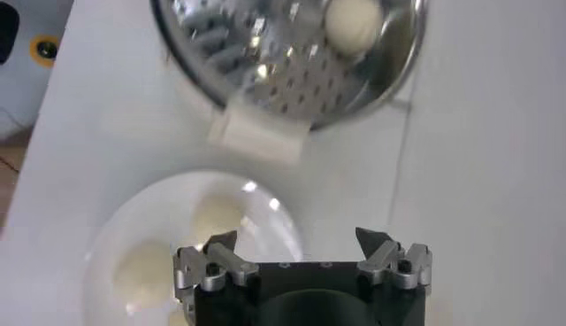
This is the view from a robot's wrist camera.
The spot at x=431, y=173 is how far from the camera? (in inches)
about 24.3 in
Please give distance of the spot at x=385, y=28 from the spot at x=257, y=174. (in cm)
about 27.6 cm
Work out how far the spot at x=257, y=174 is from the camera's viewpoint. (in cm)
about 47.9 cm
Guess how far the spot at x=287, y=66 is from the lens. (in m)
about 0.342 m
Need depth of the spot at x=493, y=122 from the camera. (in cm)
about 68.8 cm
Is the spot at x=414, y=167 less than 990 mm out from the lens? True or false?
true
